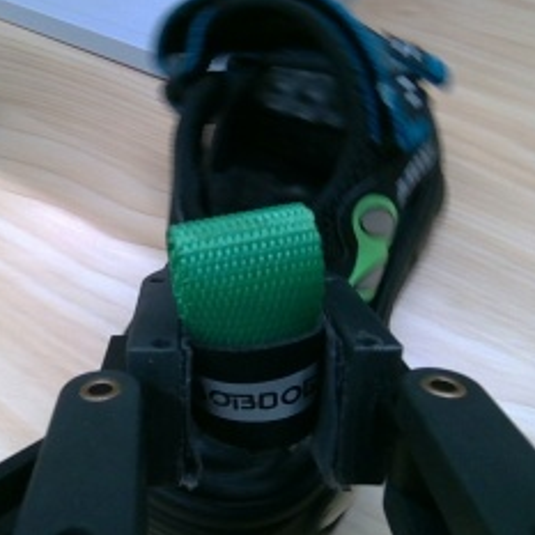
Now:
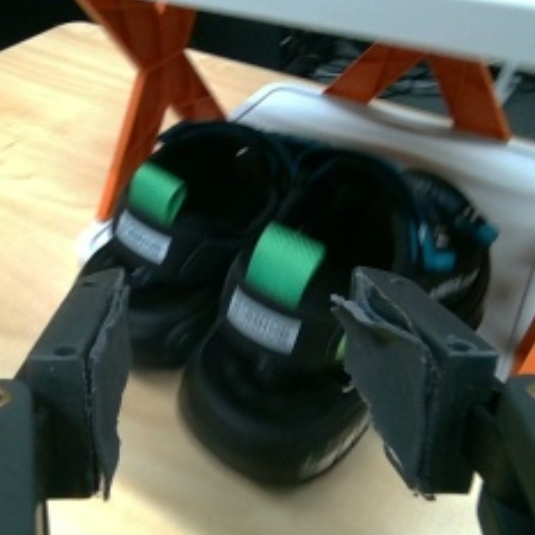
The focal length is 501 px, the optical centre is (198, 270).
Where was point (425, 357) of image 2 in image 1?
on the gripper
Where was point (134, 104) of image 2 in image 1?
out of view
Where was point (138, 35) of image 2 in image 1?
out of view
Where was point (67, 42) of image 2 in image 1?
out of view
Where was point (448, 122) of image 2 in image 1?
out of view
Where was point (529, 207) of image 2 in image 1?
out of view
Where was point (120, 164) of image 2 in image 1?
out of view
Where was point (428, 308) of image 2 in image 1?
on the gripper
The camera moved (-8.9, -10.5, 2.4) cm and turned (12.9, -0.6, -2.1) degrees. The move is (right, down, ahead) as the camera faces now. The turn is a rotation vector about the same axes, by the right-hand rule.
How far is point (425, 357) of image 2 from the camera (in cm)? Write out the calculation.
Same point in image 1: it moves with the camera, so can't triangulate
Estimated depth ≈ 7.5 cm
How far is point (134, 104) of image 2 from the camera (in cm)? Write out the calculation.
Same point in image 1: out of view, so can't triangulate
Estimated depth ≈ 29.2 cm
